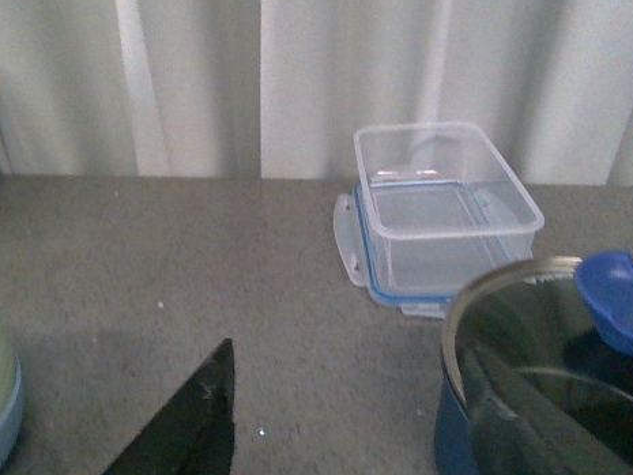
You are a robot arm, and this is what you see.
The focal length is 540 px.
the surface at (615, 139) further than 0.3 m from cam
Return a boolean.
True
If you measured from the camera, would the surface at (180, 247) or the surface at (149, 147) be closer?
surface at (180, 247)
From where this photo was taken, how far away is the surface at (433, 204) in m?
0.572
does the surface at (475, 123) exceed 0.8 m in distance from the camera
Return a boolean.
False
